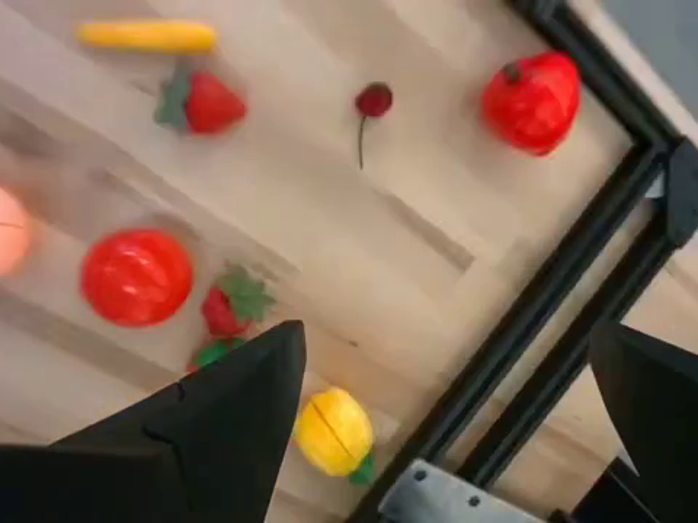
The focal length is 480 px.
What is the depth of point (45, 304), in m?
0.273
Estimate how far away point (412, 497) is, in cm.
34.6
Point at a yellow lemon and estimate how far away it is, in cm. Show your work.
Pixel: (333, 430)
Endpoints: (307, 405), (362, 461)
Size in pixels = √((362 − 307)² + (461 − 405)²) = 78 px
True size ≈ 5.1 cm
Depth = focal length × true size / size in pixels = 480 × 5.1 / 78 = 31.4 cm
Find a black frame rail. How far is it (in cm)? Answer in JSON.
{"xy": [662, 154], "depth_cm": 33.7}
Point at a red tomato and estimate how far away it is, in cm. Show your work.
Pixel: (135, 263)
Endpoints: (136, 230), (136, 326)
Size in pixels = 326 − 230 = 96 px
True size ≈ 5.1 cm
Depth = focal length × true size / size in pixels = 480 × 5.1 / 96 = 25.5 cm
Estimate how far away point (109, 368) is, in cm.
29.1
